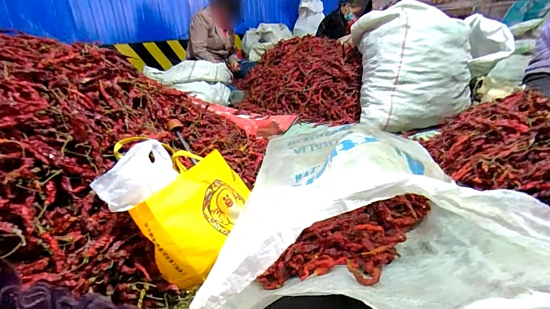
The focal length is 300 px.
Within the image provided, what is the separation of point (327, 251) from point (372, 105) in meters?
0.913

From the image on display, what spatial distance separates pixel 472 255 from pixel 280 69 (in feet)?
4.427

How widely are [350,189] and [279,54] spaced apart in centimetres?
152.5

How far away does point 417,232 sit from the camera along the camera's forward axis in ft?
2.167

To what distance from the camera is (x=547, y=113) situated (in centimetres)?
75.1

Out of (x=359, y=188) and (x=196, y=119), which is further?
(x=196, y=119)

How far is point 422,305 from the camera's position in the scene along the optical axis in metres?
0.367

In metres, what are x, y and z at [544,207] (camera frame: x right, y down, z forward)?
(0.282, 0.056, 0.310)

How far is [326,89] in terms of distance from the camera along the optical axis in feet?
5.003

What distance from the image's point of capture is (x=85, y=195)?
0.581 m

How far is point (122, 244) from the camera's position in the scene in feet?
1.780

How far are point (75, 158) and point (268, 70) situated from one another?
1.278m

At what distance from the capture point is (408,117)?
1.273 meters

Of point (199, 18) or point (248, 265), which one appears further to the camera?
point (199, 18)

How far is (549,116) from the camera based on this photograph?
2.439 ft

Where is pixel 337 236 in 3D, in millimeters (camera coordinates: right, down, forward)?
(120, 156, 562)

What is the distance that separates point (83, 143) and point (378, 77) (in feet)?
3.712

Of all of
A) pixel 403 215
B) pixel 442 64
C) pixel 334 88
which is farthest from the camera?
pixel 334 88

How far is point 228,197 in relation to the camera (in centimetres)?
60.0

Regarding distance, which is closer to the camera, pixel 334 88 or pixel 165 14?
pixel 334 88

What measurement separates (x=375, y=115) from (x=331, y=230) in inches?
32.16

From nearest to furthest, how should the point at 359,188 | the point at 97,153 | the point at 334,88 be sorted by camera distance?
the point at 359,188 < the point at 97,153 < the point at 334,88

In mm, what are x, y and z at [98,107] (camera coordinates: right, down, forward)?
(-417, -110, 697)
